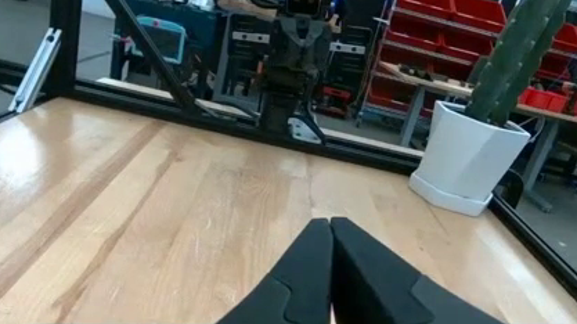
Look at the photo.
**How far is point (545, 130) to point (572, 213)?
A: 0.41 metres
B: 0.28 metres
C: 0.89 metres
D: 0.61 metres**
D

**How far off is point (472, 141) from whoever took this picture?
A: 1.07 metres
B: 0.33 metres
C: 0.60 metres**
C

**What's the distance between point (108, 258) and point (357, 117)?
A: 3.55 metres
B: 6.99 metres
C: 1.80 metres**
A

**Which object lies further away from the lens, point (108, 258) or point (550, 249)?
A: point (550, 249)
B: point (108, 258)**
A

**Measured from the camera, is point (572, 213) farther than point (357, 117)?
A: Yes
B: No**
B

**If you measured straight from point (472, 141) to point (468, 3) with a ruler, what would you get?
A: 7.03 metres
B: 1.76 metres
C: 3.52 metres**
C

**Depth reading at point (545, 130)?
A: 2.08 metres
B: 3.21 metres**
B

